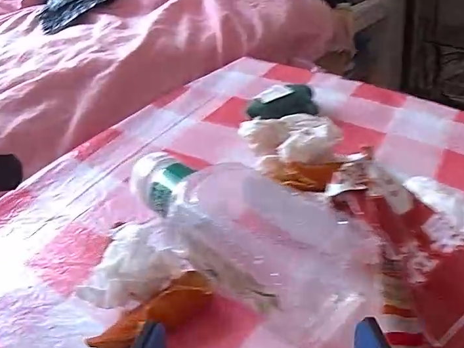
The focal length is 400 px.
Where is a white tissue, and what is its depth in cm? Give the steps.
Location: (309, 139)
Edge pixels: (244, 139), (341, 139)
Span in the image = 341 - 244 = 97 px
True span ≈ 7.3 cm
Depth = focal length × true span / span in the image = 400 × 7.3 / 97 = 30.1 cm
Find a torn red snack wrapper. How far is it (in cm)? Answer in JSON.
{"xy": [455, 297], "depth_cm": 18.7}
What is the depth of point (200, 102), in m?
0.407
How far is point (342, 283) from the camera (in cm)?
18.3
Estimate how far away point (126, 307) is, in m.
0.223
